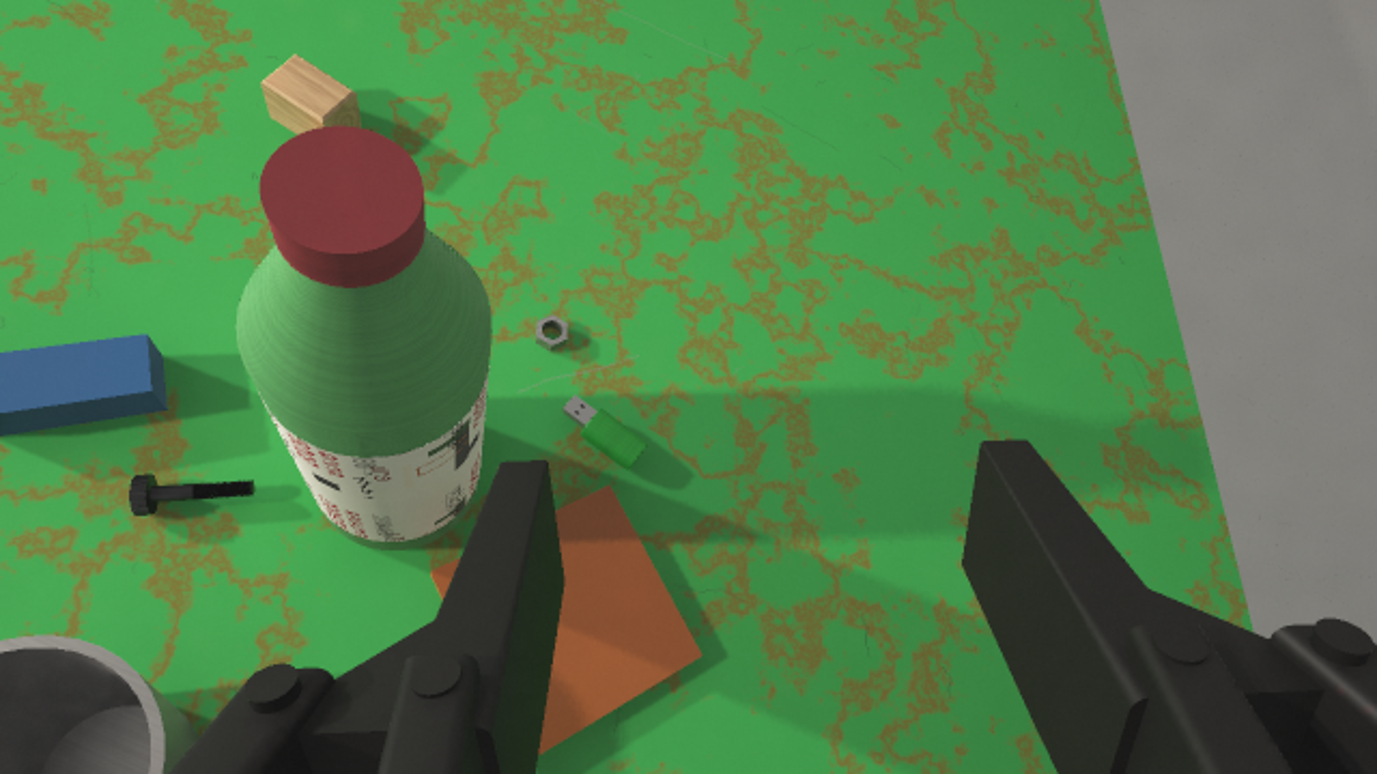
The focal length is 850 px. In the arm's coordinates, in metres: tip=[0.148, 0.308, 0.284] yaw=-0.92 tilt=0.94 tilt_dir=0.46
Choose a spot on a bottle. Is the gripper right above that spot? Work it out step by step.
Bottle: pixel (368, 340)
Where the gripper would land, going straight down: (572, 666)
Error right in the image ≈ -0.065 m
Error up in the image ≈ 0.055 m
Image right, in the arm's axes = (cos(yaw), sin(yaw)) = (cos(-0.92), sin(-0.92)) = (0.606, -0.796)
Image up, in the arm's axes = (-sin(yaw), cos(yaw)) = (0.796, 0.606)
Move = error right * image right + error up * image up = -0.065 * (0.606, -0.796) + 0.055 * (0.796, 0.606) = (0.004, 0.085) m
New position = tip + move = (0.148, 0.308) + (0.004, 0.085) = (0.152, 0.393) m
Distance to move = sqrt(0.004^2 + 0.085^2) = 0.085 m
Lined up (within 0.02 m)? 0.085 >= 0.02, so no
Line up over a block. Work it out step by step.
Block: pixel (80, 383)
Where the gripper would land, going straight down: (572, 666)
Error right in the image ≈ -0.176 m
Error up in the image ≈ 0.096 m
Image right, in the arm's axes = (cos(yaw), sin(yaw)) = (cos(-0.92), sin(-0.92)) = (0.606, -0.796)
Image up, in the arm's axes = (-sin(yaw), cos(yaw)) = (0.796, 0.606)
Move = error right * image right + error up * image up = -0.176 * (0.606, -0.796) + 0.096 * (0.796, 0.606) = (-0.030, 0.198) m
New position = tip + move = (0.148, 0.308) + (-0.030, 0.198) = (0.118, 0.506) m
Distance to move = sqrt((-0.030)^2 + 0.198^2) = 0.200 m
Lined up to begin with (within 0.02 m)? 0.200 >= 0.02, so no
